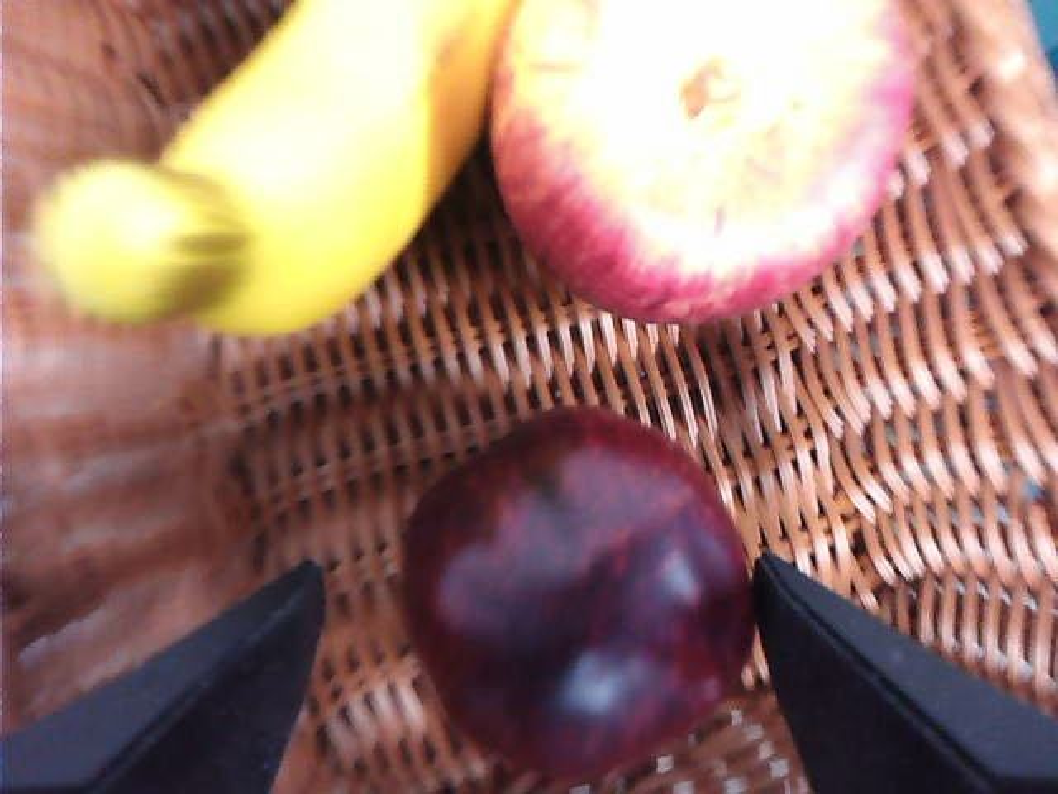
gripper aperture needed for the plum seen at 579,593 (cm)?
It's about 5.3 cm across.

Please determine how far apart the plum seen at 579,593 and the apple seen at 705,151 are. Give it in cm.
Best guess: 6.8 cm.

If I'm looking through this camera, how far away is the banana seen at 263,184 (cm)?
The depth is 10.0 cm.

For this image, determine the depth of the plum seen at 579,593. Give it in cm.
The plum seen at 579,593 sits about 10.7 cm away.

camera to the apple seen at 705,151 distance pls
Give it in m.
Roughly 0.114 m.

